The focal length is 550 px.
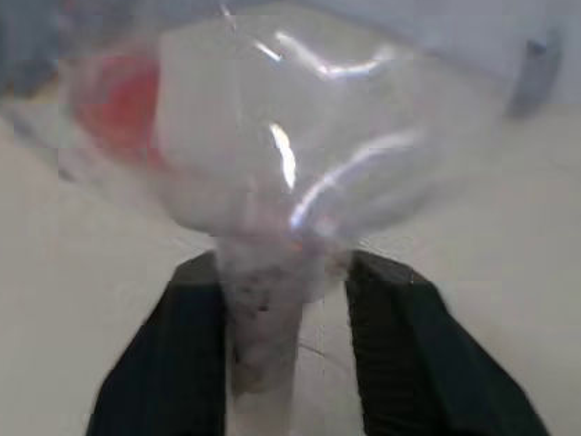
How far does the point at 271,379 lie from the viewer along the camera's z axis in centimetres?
9.2

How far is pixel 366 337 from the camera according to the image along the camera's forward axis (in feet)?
0.281

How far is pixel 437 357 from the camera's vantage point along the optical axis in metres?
0.069

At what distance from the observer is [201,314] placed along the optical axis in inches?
2.80

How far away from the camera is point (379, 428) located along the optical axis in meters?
0.080
